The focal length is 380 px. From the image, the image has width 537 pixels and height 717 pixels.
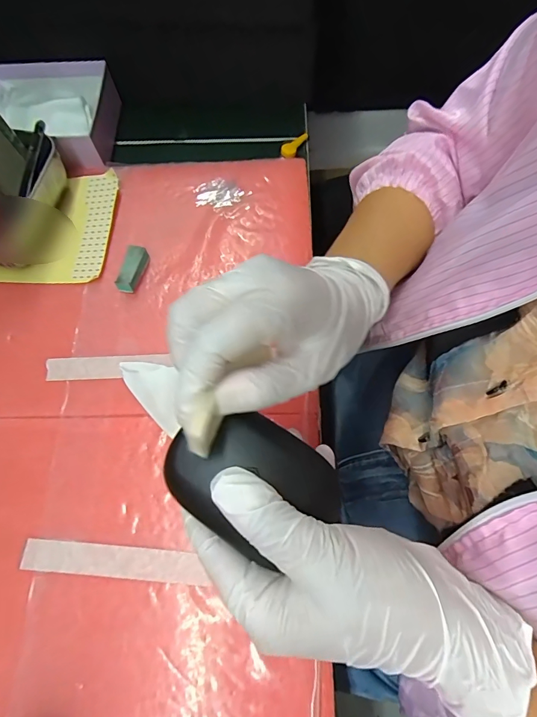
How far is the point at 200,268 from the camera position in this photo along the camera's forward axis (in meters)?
0.34

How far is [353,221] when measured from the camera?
0.946 ft

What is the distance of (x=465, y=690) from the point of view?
0.475ft

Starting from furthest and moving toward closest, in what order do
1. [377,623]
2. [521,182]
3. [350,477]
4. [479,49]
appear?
[479,49] > [350,477] > [521,182] > [377,623]

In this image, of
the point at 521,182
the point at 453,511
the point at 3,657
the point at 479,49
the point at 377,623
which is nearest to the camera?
the point at 377,623

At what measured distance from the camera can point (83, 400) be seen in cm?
30.0

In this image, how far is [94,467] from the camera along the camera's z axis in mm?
282

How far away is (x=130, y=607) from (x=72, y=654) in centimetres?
4.2

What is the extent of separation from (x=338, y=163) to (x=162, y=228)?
0.64m

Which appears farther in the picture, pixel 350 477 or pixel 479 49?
pixel 479 49

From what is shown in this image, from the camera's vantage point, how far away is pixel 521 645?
0.15 meters

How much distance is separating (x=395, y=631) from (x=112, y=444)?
0.23 m

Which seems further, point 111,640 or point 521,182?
point 111,640

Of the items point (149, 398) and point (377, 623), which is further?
point (149, 398)

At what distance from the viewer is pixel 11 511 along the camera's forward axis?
0.27 meters

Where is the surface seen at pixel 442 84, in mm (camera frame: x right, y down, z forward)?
(346, -545, 747)

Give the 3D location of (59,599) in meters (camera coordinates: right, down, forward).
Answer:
(-0.139, 0.161, 0.251)

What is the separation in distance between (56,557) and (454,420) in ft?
0.90

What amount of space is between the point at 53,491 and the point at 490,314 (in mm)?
311

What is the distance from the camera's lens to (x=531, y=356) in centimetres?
18.2

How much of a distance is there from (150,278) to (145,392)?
10.7 centimetres

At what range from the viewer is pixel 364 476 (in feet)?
1.08

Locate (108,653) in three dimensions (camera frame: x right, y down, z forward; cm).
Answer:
(-10.2, 18.8, 24.0)
